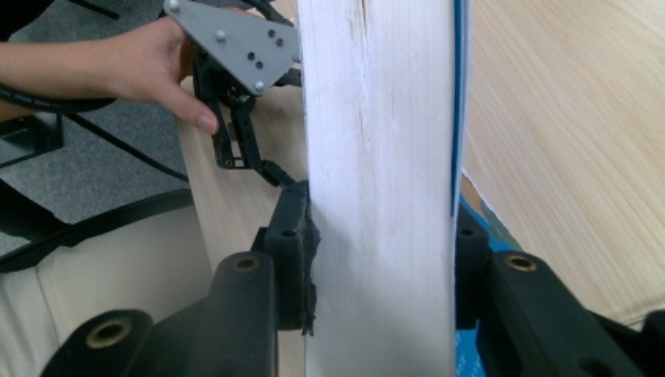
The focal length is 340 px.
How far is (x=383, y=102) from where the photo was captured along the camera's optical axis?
0.256 feet

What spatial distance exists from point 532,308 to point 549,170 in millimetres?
304

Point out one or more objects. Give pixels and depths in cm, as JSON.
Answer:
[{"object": "page block", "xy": [380, 195], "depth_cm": 8.0}]

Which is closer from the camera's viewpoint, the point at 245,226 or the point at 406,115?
the point at 406,115

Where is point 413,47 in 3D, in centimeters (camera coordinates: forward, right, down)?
(7.5, 1.8, -3.1)

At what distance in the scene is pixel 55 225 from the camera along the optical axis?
516mm

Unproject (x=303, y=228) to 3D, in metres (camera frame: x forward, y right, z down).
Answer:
(0.084, -0.007, 0.010)

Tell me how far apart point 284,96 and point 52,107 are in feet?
0.666

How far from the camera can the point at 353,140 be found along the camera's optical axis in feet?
0.270

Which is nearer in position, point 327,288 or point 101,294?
point 327,288

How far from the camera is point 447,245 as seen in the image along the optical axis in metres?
0.077

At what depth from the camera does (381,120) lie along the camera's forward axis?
0.258ft

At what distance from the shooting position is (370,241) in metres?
0.081

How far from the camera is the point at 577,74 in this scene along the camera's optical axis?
344mm

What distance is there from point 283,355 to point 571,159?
1.013 ft

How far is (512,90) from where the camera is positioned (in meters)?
0.343

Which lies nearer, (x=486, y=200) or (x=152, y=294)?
(x=486, y=200)

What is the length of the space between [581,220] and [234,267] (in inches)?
12.76
